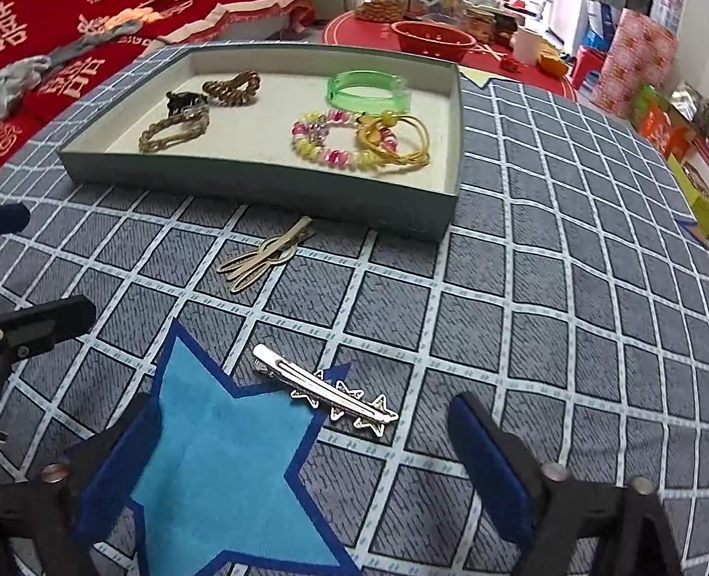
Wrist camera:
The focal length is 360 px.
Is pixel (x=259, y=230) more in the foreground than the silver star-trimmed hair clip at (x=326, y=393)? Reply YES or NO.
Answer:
NO
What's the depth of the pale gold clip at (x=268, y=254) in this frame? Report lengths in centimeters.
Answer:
18.0 cm.
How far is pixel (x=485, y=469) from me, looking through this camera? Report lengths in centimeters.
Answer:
Close to 8.2 cm.
